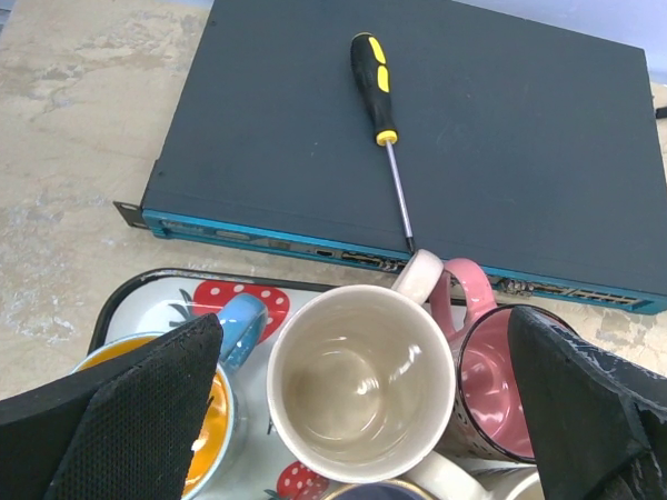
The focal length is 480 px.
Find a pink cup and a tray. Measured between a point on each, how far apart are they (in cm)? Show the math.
Pink cup: pixel (488, 406), depth ≈ 37.0 cm
Tray: pixel (165, 297), depth ≈ 35.2 cm
Difference across the image ≈ 25.8 cm
Depth difference = 37.0 − 35.2 = 1.8 cm
Distance = √(difference across the image² + depth difference²) = √(25.8² + 1.8²) = 25.9 cm
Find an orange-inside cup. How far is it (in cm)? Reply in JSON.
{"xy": [210, 445], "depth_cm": 23.0}
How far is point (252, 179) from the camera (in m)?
0.363
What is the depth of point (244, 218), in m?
0.350
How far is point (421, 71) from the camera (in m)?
0.437
